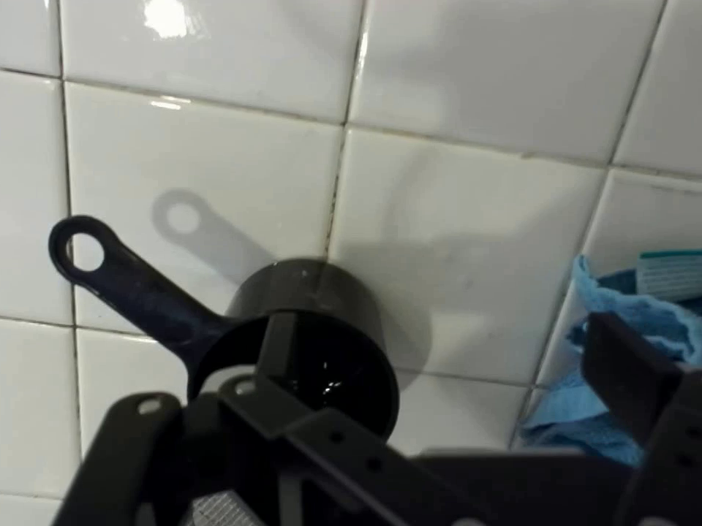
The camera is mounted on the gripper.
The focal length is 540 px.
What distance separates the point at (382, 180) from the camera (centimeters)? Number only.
22.4
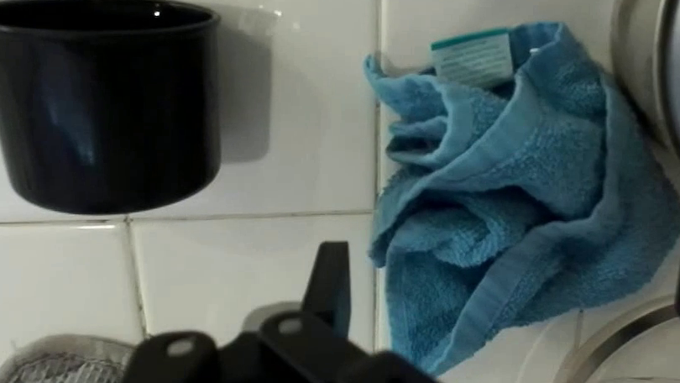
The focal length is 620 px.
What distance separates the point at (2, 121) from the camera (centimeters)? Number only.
20.4
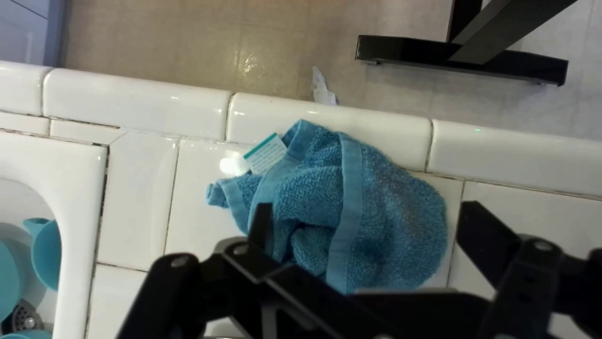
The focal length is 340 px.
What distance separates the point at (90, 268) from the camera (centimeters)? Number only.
28.3
